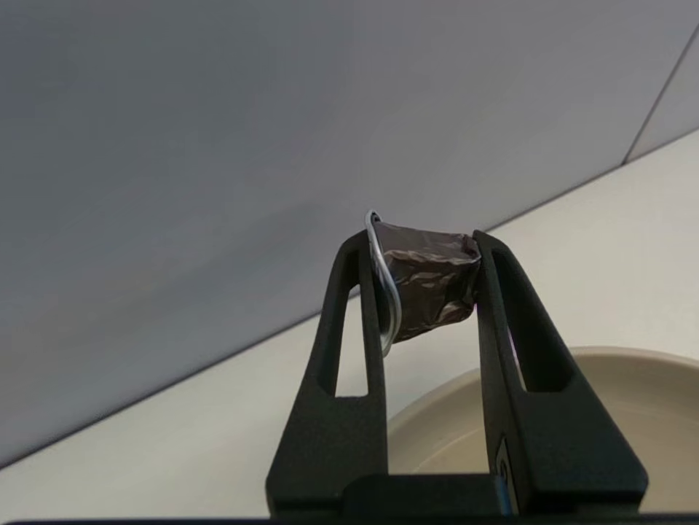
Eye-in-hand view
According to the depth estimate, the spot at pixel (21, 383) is 15.8 cm from the camera.
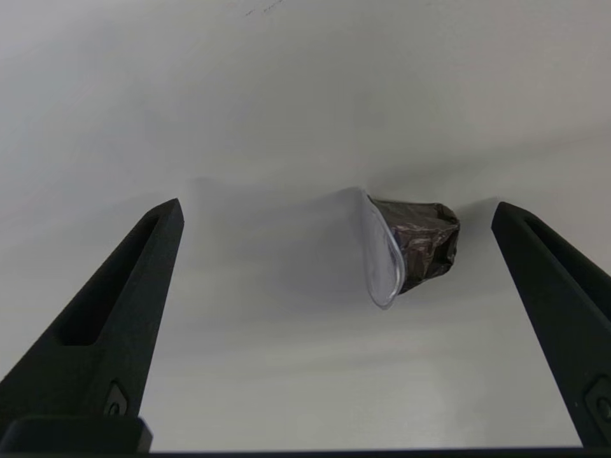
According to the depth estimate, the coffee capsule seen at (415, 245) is 11.6 cm from the camera.
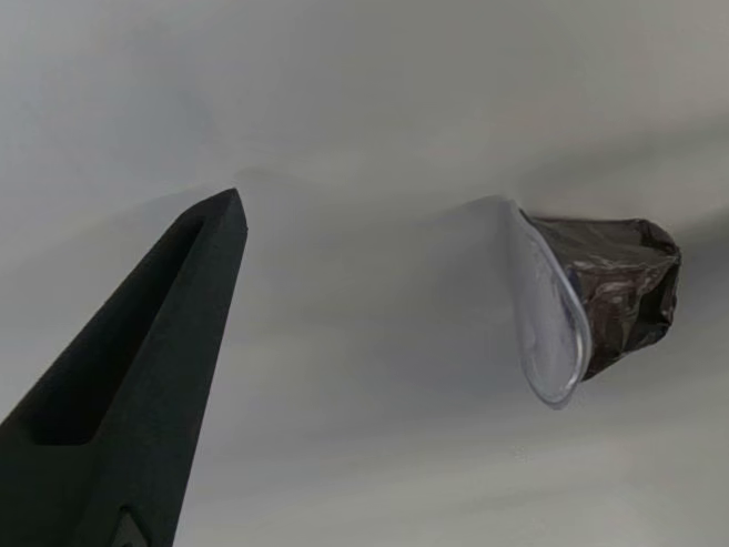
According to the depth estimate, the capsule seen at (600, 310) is 11.3 cm from the camera.
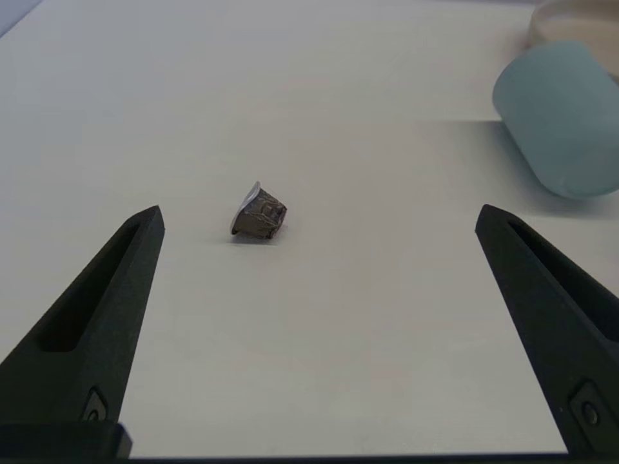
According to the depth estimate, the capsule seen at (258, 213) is 25.1 cm from the camera.
